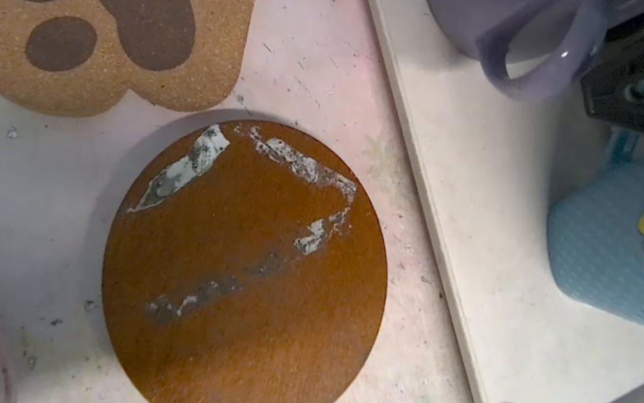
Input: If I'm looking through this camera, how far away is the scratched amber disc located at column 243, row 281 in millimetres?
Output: 179
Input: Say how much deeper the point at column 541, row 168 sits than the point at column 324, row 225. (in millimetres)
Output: 60
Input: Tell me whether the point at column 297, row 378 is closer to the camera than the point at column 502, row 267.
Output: yes
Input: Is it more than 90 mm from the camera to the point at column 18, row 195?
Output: yes
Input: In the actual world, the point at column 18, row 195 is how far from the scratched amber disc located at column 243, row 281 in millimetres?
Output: 84
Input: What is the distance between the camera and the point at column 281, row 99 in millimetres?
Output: 204
